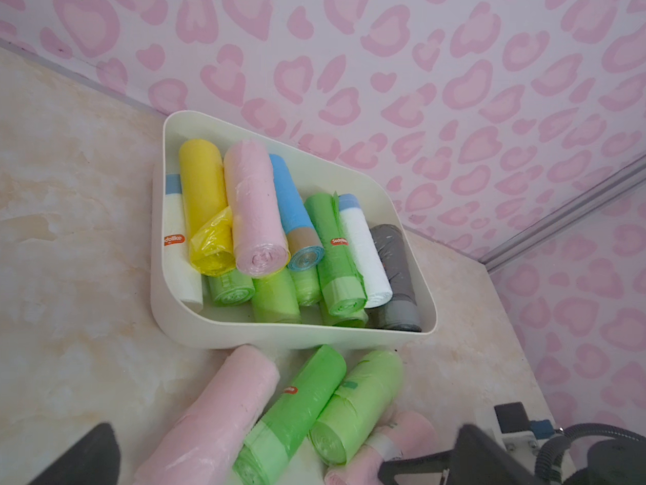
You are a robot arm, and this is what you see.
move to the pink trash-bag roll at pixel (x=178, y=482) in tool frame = Left by 3in, then down by 6in, then forward by 3in
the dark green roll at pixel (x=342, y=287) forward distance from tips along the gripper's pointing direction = 10in
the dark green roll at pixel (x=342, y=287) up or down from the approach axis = Down
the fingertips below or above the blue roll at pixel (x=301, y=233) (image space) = Below
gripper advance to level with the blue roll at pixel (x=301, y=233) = 11in
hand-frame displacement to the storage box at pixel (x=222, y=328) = Left by 2in, then down by 4in, then forward by 7in
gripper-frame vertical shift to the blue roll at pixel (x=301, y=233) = Down by 3in
